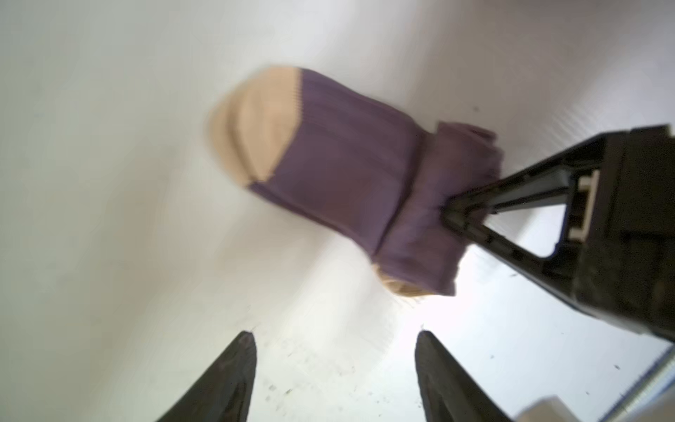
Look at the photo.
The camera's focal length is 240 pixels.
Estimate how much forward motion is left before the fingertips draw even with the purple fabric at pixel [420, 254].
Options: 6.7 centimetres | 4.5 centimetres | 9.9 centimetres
6.7 centimetres
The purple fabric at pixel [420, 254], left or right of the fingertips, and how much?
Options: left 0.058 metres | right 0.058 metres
right 0.058 metres
